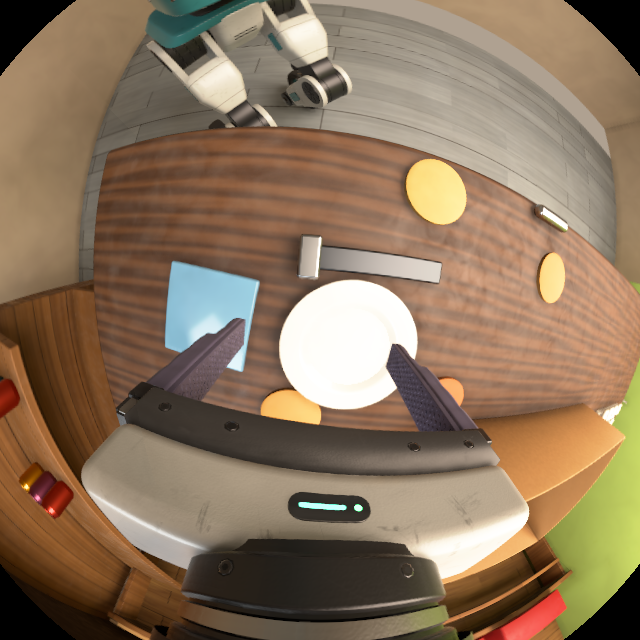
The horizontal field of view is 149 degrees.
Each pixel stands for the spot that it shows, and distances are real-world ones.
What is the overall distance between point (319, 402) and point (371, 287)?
0.557ft

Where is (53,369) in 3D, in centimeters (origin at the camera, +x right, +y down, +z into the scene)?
(-94.2, 17.5, 46.6)

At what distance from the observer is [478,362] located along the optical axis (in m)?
0.328

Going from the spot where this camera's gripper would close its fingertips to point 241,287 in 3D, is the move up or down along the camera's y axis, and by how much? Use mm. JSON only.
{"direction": "up", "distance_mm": 61}

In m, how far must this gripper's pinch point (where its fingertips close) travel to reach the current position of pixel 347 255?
0.125

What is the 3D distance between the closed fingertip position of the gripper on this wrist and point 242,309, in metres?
0.134

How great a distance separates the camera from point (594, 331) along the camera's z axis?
1.052ft

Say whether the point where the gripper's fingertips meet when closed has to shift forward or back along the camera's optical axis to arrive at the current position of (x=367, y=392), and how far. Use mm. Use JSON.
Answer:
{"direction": "forward", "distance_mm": 114}

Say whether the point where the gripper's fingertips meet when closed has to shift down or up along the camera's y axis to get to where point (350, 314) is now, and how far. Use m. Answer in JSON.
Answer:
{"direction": "up", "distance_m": 0.028}

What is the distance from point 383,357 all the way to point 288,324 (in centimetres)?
13.4

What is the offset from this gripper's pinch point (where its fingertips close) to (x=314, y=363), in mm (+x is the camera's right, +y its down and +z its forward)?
(-5, 36, 110)

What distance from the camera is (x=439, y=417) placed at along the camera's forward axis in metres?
0.110

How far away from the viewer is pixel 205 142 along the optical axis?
239mm

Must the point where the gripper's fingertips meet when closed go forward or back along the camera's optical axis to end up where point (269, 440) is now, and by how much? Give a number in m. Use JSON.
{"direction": "back", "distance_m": 0.144}

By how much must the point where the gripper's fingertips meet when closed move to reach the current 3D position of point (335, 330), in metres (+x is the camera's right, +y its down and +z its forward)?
(0.021, -0.008, 0.098)

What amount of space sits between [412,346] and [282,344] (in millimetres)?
169

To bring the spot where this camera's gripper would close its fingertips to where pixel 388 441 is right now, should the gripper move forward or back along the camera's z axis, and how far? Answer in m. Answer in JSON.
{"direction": "back", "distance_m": 0.137}

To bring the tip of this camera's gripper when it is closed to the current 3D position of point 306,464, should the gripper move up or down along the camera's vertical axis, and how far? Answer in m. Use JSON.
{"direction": "down", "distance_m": 0.018}

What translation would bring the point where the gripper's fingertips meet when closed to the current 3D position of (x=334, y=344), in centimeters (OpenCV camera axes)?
(2.1, 1.0, 10.3)

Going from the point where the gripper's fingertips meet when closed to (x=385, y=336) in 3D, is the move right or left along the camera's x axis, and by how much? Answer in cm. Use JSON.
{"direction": "right", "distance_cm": 8.7}
